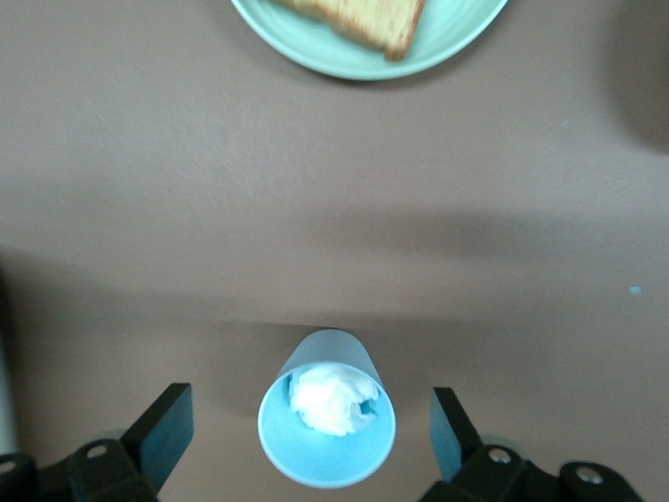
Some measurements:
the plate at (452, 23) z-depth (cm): 26.0
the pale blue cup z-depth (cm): 24.9
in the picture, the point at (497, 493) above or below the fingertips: below
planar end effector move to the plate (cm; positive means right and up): (8.4, 20.3)
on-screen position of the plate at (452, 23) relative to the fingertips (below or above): above
